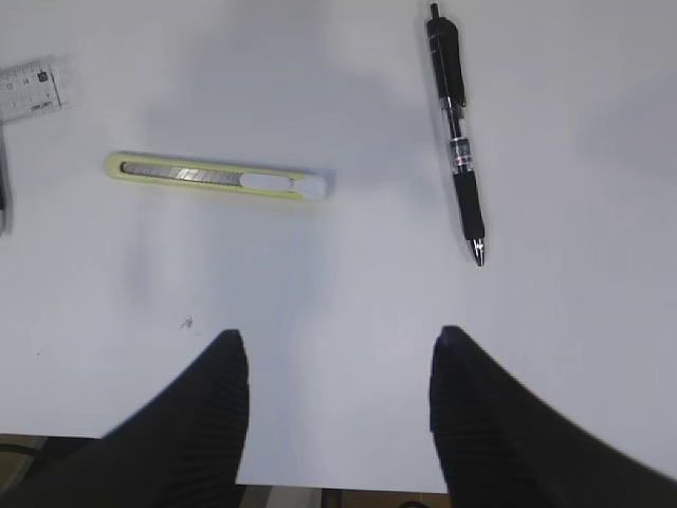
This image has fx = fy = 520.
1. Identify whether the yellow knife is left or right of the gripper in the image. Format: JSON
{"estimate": "left"}
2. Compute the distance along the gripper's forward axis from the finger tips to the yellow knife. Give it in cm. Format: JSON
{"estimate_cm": 18}
